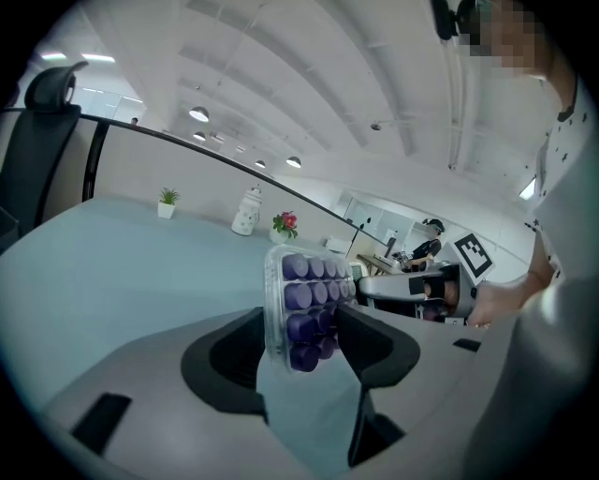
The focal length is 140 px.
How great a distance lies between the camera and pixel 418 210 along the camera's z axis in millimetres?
2748

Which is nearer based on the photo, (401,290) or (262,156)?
(401,290)

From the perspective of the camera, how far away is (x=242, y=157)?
5.04 meters

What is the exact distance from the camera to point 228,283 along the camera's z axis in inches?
9.89

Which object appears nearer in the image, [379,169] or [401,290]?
[401,290]

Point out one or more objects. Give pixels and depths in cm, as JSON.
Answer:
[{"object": "keys", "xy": [306, 305], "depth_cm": 10.3}]

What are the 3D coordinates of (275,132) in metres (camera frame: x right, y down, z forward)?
(-0.854, -3.657, 4.218)

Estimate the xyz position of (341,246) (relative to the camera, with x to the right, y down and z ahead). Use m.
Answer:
(0.351, 0.071, 1.184)

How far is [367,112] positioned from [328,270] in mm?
3908

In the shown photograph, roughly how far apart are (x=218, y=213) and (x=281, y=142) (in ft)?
17.95

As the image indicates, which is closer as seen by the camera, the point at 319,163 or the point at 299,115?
the point at 299,115

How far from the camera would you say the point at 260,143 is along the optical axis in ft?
16.09

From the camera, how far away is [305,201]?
81.8 cm

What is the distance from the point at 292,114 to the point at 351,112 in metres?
1.66

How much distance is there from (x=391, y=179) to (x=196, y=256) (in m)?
4.21

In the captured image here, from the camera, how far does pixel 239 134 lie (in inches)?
174.20

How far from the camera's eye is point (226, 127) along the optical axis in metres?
4.05

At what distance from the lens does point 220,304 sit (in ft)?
0.65
